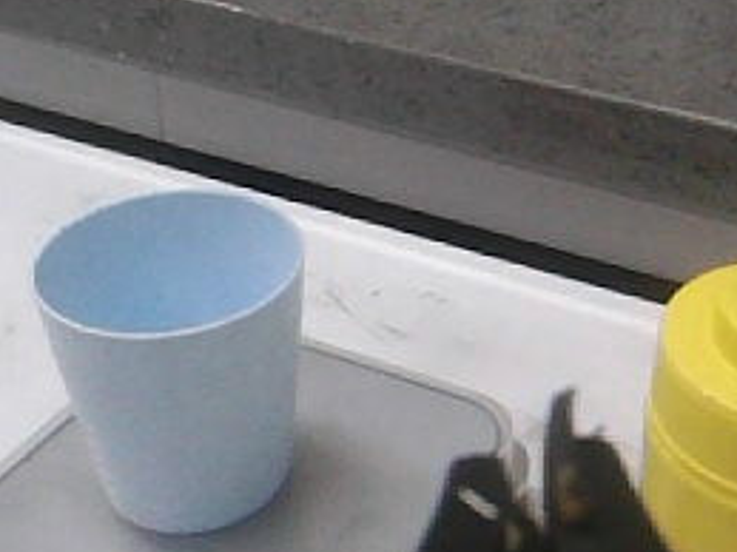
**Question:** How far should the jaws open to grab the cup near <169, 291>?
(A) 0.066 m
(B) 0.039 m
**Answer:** (A)

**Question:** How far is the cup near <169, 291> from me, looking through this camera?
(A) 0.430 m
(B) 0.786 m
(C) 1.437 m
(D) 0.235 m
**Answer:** (A)

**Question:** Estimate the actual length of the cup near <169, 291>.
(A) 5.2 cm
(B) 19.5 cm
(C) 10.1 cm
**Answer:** (C)

